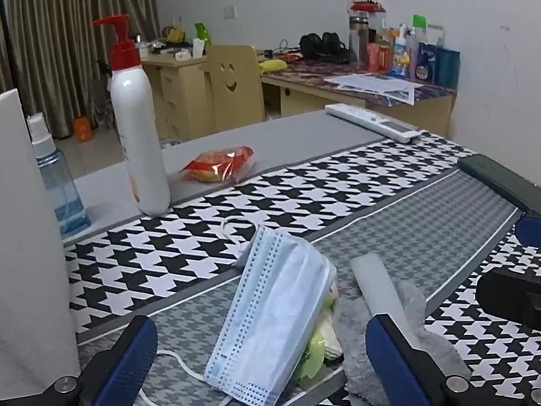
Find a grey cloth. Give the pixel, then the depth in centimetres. [366, 393], 14 cm
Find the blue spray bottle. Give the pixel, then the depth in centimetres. [57, 186], 27 cm
